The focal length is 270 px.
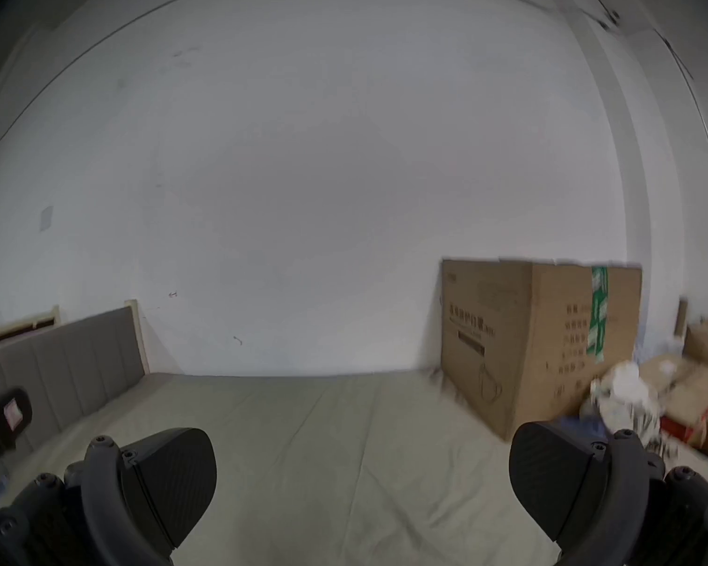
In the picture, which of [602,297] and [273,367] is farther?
[273,367]

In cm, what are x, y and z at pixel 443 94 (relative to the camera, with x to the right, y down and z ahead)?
(43.1, -94.7, 106.3)

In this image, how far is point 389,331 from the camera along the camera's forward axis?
3.785ft

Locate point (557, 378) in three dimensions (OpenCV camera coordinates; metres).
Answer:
(0.538, 0.248, 0.534)

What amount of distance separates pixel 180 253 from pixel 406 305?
1.08m

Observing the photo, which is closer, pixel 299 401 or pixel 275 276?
pixel 299 401

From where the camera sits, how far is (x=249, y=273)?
1.11 m

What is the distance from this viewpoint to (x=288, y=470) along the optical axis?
0.54 m

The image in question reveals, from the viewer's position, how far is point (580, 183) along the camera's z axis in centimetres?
110.7

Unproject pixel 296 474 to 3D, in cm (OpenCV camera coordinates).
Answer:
(-14.4, 45.7, 52.1)

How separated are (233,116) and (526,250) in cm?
158.2

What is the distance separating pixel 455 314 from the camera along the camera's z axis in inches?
38.81

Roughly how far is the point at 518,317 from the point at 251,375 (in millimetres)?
1114

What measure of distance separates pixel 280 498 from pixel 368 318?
80.8 cm

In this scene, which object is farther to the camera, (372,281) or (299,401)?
(372,281)

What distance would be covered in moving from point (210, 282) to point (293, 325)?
1.438 ft

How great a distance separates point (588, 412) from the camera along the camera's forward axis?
1.518ft

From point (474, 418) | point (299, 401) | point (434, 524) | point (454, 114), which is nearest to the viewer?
point (434, 524)

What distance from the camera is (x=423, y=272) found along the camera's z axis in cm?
113.6

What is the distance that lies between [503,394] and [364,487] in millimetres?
442

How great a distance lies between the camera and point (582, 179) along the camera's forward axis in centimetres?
110.4

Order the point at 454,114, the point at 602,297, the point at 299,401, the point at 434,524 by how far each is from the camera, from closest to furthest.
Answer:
the point at 434,524
the point at 602,297
the point at 299,401
the point at 454,114

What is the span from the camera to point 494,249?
1132mm
